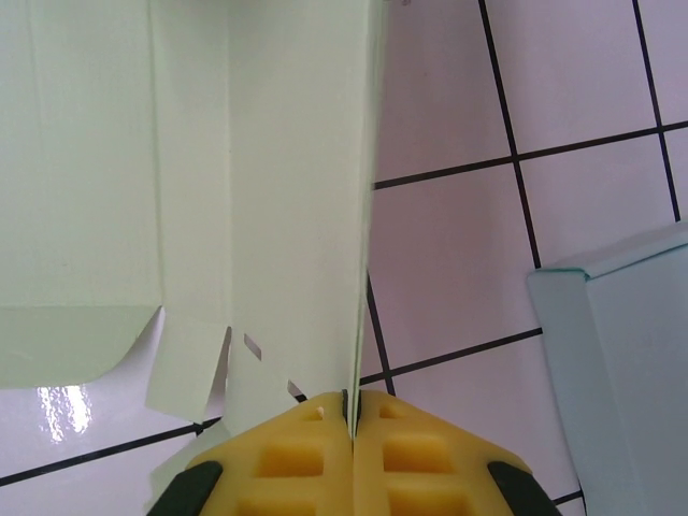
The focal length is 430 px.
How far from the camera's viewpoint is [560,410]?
0.794 ft

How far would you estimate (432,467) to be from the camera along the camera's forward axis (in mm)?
71

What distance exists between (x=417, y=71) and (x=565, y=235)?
127 mm

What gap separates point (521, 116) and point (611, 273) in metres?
0.10

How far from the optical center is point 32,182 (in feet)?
0.63

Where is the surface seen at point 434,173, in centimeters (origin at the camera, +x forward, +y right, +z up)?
(23.3, 5.0, 4.9)

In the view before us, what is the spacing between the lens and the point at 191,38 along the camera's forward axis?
194 mm

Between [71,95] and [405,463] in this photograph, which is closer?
[405,463]

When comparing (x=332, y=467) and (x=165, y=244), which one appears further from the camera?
(x=165, y=244)

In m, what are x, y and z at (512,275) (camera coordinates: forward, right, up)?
(0.240, 0.096, -0.007)

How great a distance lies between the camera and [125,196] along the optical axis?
19.9 centimetres

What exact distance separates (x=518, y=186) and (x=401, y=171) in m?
0.07

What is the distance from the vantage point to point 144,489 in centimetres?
20.5

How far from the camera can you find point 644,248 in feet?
0.68

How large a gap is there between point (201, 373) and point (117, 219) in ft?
0.28

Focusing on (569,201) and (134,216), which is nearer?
(134,216)

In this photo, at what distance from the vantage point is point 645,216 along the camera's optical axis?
0.838ft

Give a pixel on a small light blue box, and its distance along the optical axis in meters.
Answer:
(634, 366), 0.205 meters
